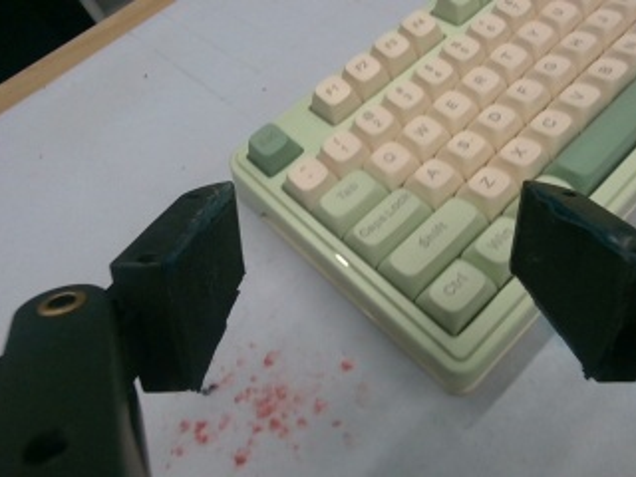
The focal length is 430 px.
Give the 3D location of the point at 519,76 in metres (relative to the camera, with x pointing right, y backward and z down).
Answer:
(0.090, -0.184, -0.072)

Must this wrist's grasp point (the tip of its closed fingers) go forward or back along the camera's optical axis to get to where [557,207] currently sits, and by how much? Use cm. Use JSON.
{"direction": "back", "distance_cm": 1.7}

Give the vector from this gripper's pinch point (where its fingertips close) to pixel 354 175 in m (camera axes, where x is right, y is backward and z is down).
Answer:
(0.001, -0.066, -0.021)

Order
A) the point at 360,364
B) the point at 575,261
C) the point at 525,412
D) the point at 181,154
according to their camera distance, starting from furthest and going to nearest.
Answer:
the point at 181,154 → the point at 360,364 → the point at 525,412 → the point at 575,261

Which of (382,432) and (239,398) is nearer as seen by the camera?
(382,432)

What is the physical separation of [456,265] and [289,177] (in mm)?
76

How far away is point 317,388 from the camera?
0.539ft

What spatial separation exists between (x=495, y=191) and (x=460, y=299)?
0.044 m

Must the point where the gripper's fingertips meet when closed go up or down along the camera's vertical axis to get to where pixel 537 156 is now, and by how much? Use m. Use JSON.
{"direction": "up", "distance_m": 0.027}

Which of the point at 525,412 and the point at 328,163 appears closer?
the point at 525,412

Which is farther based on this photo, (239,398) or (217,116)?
(217,116)

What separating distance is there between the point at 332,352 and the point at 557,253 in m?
0.102

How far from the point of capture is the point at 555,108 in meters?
0.167

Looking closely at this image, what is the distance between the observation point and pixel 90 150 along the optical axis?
0.956 feet

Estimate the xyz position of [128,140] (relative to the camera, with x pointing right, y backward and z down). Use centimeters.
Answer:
(-12.0, -28.6, -6.3)

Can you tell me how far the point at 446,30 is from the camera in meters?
0.212

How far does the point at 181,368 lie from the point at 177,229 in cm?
2.6

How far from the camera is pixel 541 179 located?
153 mm

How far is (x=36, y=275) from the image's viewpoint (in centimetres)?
24.0

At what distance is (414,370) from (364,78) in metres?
0.129

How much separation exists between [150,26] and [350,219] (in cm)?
29.8

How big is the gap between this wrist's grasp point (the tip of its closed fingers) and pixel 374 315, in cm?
6.5

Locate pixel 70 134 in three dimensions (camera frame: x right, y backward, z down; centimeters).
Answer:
(-16.7, -30.8, -7.1)

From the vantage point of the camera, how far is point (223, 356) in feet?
0.600

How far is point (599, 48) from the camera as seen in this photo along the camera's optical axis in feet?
0.587

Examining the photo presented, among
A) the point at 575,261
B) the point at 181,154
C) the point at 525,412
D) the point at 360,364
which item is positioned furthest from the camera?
the point at 181,154

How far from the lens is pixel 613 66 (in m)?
0.168
